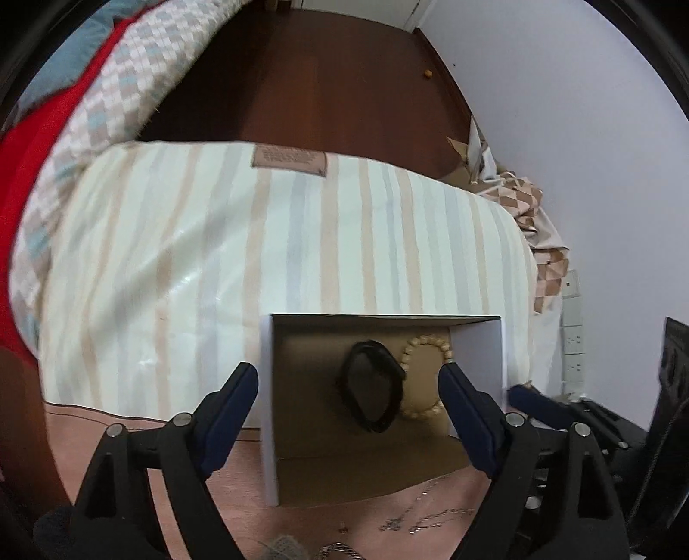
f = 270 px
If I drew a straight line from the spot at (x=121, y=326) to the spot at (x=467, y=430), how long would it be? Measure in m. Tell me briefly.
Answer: Looks like 0.250 metres.
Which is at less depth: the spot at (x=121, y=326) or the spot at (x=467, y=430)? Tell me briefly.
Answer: It looks like the spot at (x=467, y=430) is nearer.
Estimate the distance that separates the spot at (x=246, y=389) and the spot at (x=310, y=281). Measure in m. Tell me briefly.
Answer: About 0.135 metres apart.
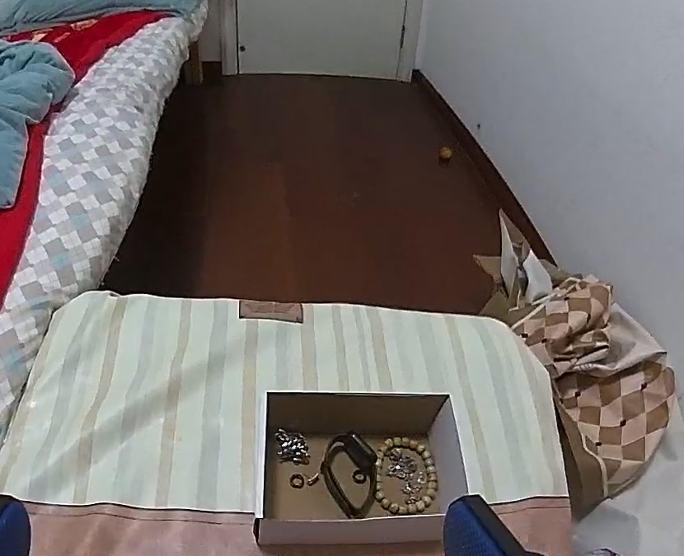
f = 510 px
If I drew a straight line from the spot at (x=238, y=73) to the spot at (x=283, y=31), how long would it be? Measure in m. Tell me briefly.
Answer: Looks like 0.311 metres.
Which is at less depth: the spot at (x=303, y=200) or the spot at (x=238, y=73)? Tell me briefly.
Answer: It looks like the spot at (x=303, y=200) is nearer.
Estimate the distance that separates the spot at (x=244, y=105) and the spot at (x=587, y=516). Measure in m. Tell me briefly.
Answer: About 1.920 metres apart.
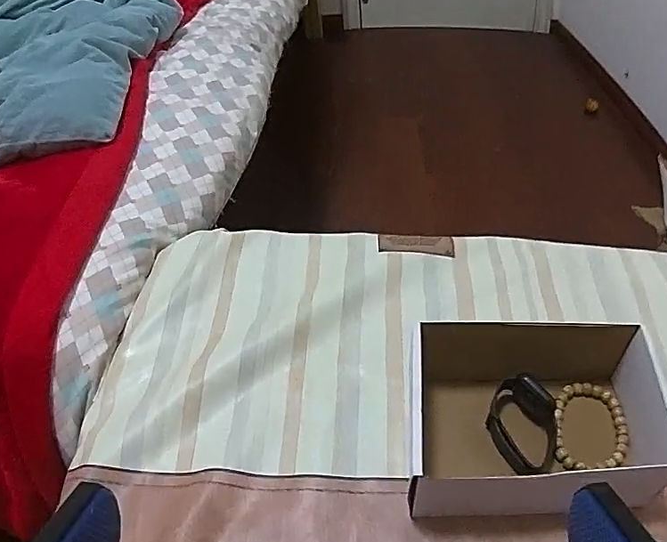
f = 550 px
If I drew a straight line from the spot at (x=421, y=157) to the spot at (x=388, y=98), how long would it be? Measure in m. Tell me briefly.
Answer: Looks like 0.382 metres.
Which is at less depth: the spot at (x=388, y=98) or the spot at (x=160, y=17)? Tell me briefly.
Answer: It looks like the spot at (x=160, y=17) is nearer.
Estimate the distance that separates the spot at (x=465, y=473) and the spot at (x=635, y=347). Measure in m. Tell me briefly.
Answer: About 0.164 metres apart.
